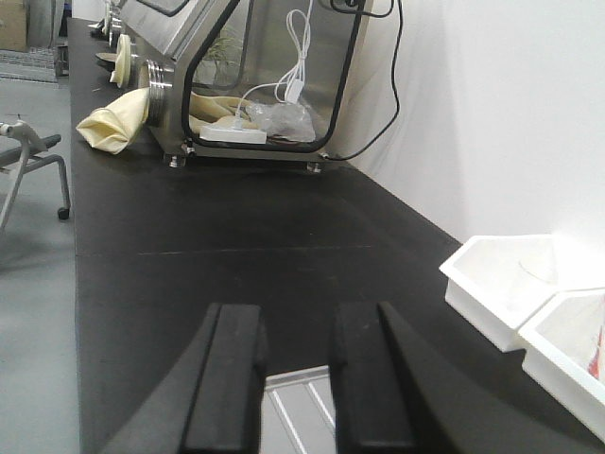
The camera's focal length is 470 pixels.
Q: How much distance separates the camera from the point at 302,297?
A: ~703 millimeters
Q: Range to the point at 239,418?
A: ~75 millimeters
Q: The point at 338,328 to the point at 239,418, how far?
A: ~34 millimeters
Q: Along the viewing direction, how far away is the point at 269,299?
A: ~680 millimeters
